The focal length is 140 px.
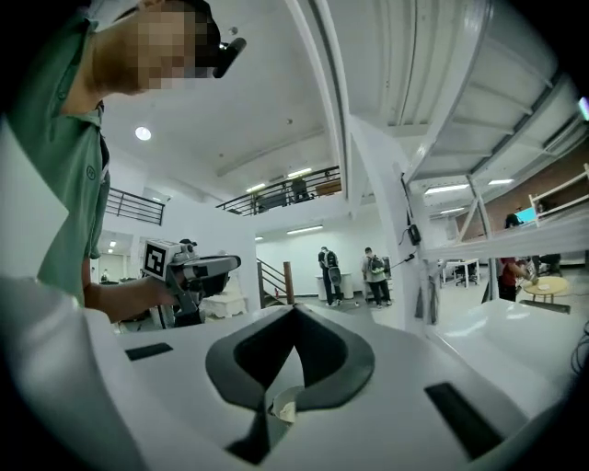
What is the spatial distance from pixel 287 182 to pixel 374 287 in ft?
12.872

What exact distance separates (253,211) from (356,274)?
12.894 feet

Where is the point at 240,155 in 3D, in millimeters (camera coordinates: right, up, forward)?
(-2318, 3519, 5225)

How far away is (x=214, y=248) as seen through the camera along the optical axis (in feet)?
8.113

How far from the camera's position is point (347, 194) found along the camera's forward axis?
10.231ft

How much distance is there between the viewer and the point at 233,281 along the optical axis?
2224 millimetres

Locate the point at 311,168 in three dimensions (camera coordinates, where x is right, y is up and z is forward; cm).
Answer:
(80.6, 331.9, 631.8)

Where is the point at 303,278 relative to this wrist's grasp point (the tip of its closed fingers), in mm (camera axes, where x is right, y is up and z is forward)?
(291, -1352, 4515)

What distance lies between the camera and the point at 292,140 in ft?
16.121

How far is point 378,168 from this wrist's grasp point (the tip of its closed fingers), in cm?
101.3

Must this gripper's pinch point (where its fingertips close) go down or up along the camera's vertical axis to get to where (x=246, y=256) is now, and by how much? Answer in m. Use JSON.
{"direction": "down", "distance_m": 0.273}

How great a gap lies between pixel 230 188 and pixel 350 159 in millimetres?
7379

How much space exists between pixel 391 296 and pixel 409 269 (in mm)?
3604

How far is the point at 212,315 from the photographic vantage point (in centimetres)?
178.0

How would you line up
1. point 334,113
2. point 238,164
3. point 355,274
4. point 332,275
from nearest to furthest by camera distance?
1. point 334,113
2. point 332,275
3. point 355,274
4. point 238,164

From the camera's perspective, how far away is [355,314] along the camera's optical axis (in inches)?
99.69

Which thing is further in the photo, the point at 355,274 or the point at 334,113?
the point at 355,274

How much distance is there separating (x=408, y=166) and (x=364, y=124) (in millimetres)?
490

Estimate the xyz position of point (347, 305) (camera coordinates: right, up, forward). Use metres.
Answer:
(1.298, -1.702, 3.118)

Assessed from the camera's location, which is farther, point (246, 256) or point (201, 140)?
point (201, 140)

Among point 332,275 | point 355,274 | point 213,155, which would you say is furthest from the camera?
point 213,155

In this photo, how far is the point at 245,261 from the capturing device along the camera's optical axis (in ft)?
7.459

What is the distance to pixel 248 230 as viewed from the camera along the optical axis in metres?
2.364

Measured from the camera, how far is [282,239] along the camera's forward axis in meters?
5.093

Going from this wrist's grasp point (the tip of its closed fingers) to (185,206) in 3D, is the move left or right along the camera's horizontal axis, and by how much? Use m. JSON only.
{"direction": "left", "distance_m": 2.867}

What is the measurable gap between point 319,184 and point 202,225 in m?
3.248

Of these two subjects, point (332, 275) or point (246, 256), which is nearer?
point (246, 256)
